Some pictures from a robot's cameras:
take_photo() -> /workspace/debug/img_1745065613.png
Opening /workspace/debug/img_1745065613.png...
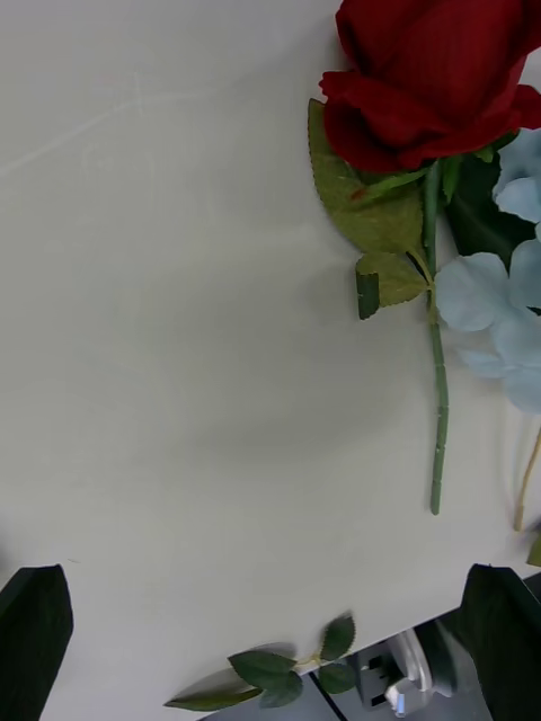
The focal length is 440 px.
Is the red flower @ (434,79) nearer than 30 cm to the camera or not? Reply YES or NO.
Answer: YES
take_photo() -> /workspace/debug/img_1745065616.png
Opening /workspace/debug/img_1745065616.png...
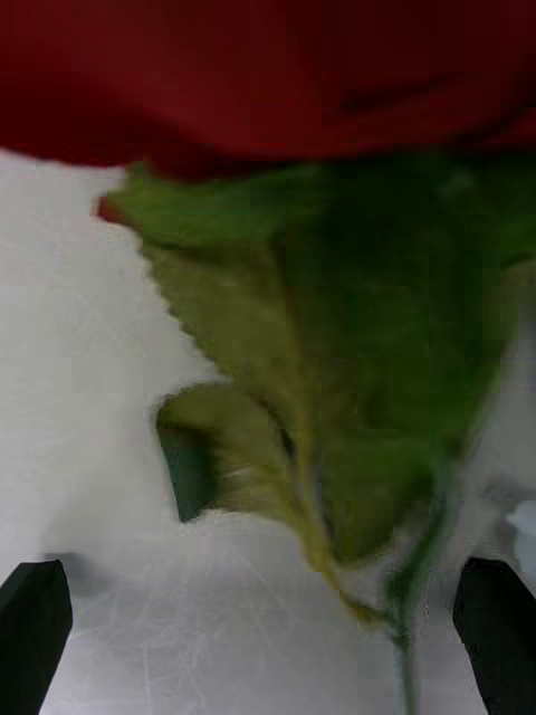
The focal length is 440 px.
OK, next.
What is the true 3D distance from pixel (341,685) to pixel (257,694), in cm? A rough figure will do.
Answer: 2 cm
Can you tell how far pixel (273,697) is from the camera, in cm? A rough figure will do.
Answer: 12 cm
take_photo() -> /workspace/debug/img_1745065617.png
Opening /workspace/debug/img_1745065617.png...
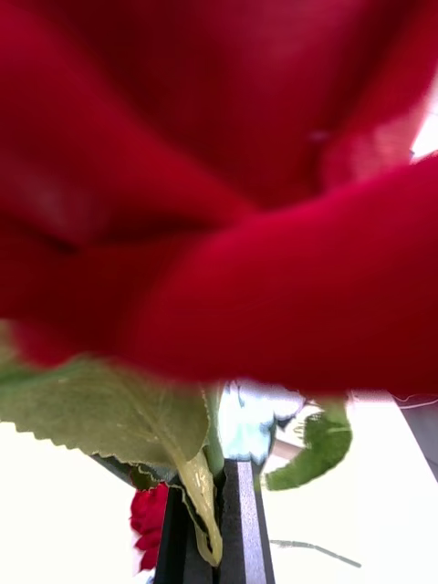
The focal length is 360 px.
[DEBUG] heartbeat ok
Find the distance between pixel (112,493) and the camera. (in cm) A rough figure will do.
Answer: 47 cm
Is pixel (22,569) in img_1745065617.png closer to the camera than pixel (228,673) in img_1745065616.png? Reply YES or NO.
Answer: NO
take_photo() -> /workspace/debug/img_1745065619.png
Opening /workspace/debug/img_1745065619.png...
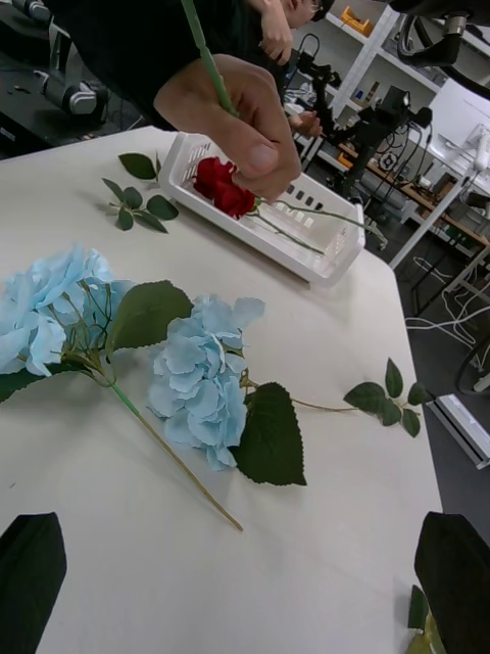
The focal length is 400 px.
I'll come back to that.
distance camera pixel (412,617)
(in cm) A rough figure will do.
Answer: 35 cm
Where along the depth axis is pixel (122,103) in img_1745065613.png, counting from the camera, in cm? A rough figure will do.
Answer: 17 cm
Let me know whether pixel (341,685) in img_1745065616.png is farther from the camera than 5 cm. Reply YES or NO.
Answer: YES
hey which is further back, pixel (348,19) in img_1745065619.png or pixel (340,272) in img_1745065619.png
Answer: Pixel (348,19) in img_1745065619.png
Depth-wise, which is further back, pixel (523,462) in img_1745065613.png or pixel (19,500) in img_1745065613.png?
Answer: Pixel (523,462) in img_1745065613.png
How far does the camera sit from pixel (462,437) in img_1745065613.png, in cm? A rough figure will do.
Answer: 30 cm
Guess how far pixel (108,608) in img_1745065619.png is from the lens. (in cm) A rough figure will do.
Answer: 25 cm
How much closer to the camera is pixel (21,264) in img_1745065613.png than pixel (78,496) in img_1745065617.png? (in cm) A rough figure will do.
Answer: 27 cm
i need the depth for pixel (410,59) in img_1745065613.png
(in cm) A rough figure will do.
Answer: 15 cm
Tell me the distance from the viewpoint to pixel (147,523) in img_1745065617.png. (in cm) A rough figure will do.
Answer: 44 cm
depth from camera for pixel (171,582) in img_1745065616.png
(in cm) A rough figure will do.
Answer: 11 cm
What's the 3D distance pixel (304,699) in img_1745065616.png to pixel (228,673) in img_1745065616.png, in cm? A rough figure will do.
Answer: 2 cm
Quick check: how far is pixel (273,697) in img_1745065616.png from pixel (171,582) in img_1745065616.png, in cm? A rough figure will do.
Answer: 5 cm
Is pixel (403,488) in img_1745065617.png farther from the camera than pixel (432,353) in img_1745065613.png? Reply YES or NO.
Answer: YES
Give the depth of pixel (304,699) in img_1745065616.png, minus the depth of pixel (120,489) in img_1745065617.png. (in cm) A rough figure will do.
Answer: -36 cm
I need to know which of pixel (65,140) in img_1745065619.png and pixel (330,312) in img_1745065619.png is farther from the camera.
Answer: Pixel (65,140) in img_1745065619.png
